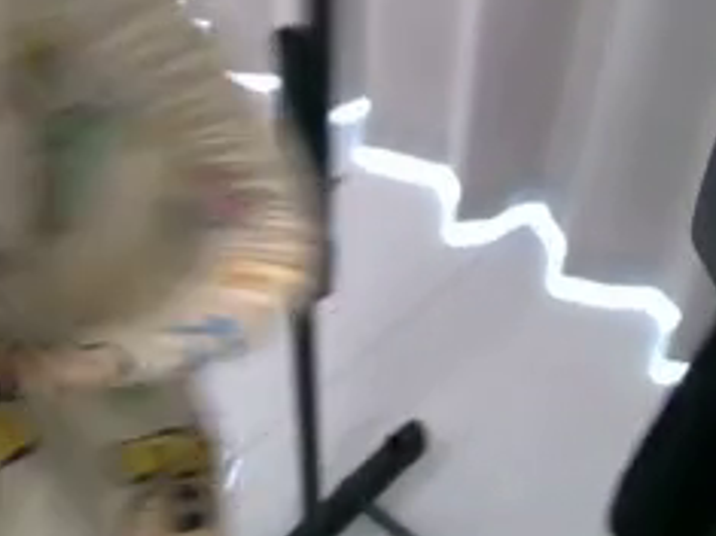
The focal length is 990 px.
The camera is separated from the spot at (251, 476) by 1.31 m.
The spot at (653, 129) has a depth from the camera of 1.33 m.
In terms of distance to the camera, between the spot at (644, 223) and the spot at (680, 458) the larger belongs to the spot at (644, 223).
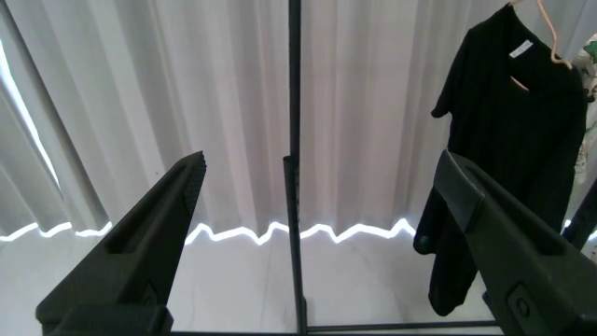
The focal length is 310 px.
The camera is separated from the spot at (192, 303) by 1.20 m.
The spot at (349, 52) has a depth from the camera of 1.10 m.
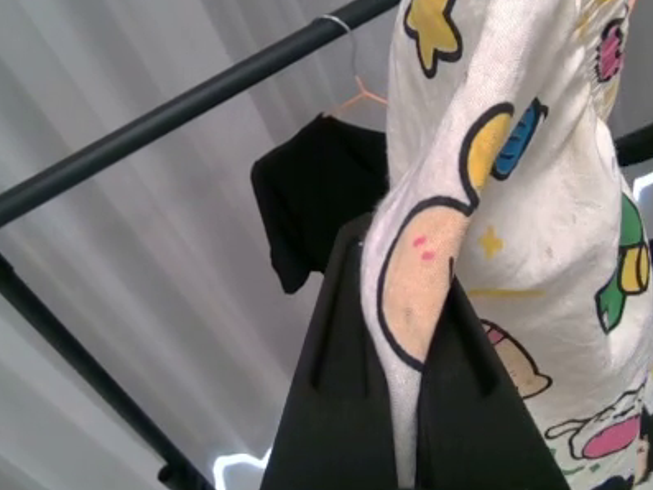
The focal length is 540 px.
The camera is separated from the spot at (240, 120) by 1.13 m.
The spot at (132, 81) has a depth from the camera of 1.00 m.
